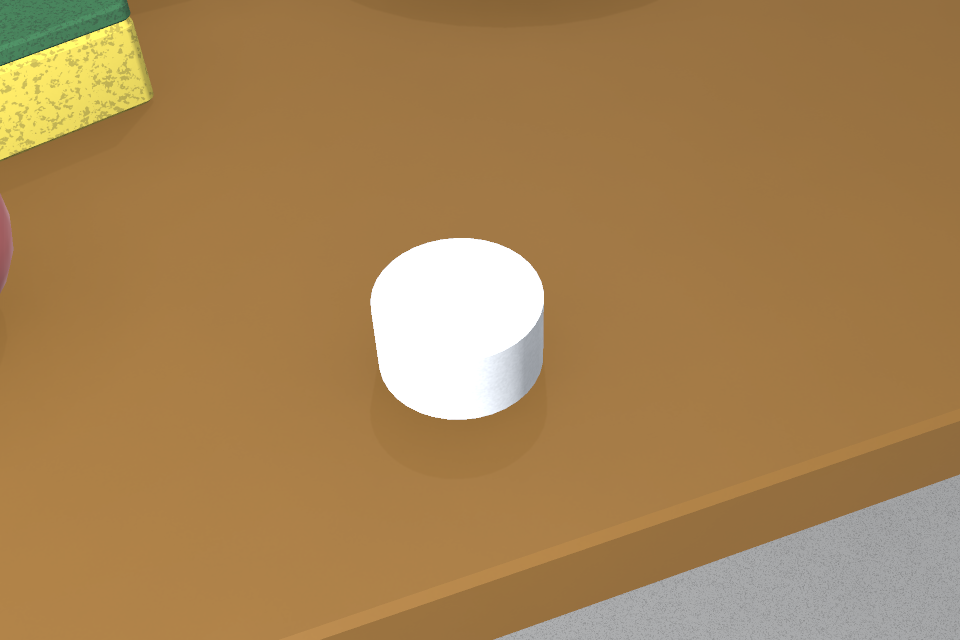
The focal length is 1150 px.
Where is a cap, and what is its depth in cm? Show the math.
Position in the image: (459, 327)
Endpoints: (457, 238), (457, 419)
Apparent size = 419 - 238 = 181 px
True size ≈ 4.6 cm
Distance from the camera = focal length * true size / apparent size = 1150 * 4.6 / 181 = 29.2 cm
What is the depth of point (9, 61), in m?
0.331
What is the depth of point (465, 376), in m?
0.264
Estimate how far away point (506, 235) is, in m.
0.321
